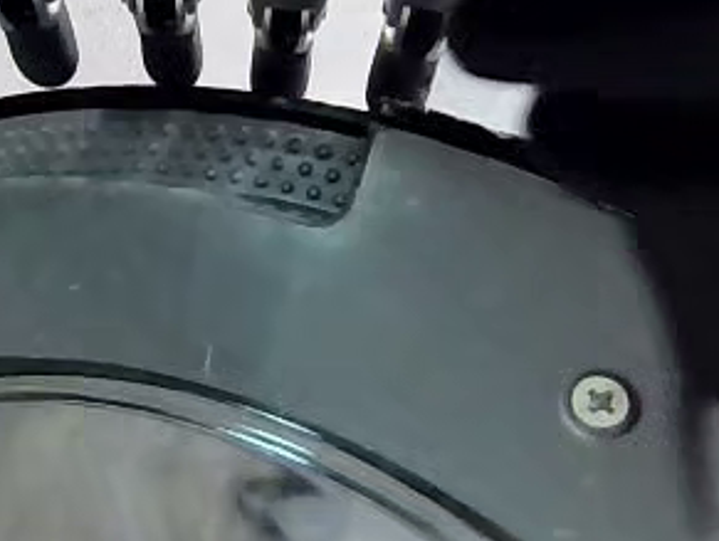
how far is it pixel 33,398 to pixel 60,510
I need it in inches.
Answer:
It's about 0.8 in.
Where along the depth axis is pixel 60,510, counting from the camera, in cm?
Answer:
It's 13.7 cm away.
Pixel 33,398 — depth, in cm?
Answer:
The camera is 13.6 cm from pixel 33,398.
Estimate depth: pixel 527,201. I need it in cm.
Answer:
Close to 10.8 cm.
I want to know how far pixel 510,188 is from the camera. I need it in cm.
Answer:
Depth: 10.9 cm.
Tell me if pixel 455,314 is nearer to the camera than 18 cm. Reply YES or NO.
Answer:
YES.
